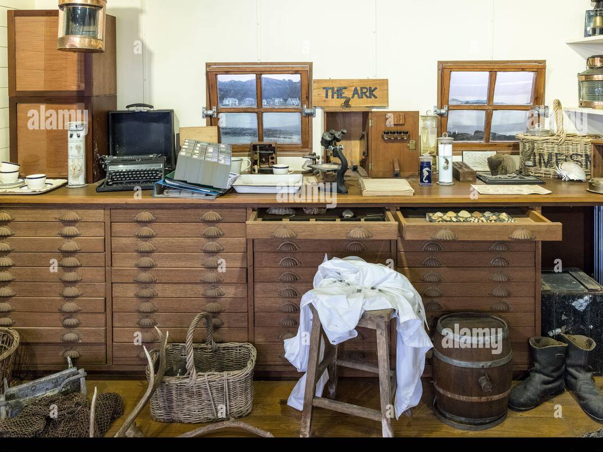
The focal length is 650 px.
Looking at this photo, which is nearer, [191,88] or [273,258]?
[273,258]

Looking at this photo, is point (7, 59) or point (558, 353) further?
point (7, 59)

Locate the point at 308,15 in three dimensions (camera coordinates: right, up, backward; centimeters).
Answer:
(5, 157, -485)

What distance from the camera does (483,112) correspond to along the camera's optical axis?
4.97 metres

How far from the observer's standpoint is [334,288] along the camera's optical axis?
3.48 m

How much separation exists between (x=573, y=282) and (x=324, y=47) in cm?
243

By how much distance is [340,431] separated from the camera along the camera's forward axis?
3.62 metres

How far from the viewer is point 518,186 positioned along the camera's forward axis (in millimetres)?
4252

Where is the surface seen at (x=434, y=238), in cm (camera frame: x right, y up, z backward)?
(75, -7, -368)

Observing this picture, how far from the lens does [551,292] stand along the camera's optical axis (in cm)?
413

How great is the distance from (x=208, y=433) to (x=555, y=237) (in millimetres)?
2216

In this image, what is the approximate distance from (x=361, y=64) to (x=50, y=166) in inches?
94.0

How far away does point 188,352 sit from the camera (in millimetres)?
3594

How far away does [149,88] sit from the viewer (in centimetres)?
497

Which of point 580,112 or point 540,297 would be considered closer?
point 540,297

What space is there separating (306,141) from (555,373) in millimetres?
2409

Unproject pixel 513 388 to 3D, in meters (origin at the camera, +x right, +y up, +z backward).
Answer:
(1.26, -0.97, -3.88)

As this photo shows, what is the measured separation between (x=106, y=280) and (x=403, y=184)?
201 centimetres

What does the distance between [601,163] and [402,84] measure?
1.51 m

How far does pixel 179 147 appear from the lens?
504 cm

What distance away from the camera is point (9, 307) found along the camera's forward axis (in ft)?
13.7
